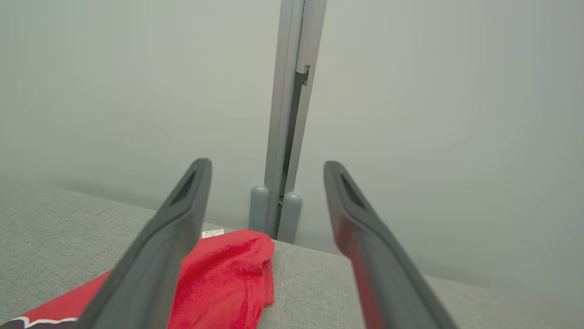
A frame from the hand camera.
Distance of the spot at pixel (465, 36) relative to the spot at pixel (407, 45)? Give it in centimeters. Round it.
7 cm or so.
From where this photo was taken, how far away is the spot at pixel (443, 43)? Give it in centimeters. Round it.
Maybe 41 cm.
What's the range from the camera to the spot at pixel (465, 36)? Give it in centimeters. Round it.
40 cm.
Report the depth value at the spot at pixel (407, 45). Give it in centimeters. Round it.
Its depth is about 42 cm.
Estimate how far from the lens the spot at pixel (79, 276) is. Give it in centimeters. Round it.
Approximately 25 cm.
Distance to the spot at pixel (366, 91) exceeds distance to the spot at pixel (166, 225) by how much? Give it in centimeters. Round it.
39 cm more distance.
